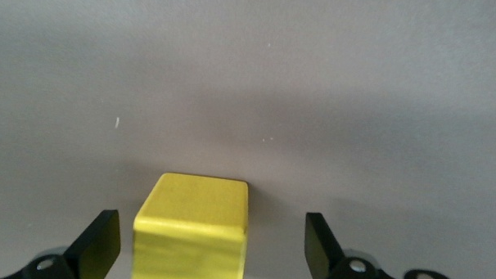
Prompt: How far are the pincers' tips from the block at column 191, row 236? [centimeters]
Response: That's about 3.1 cm.

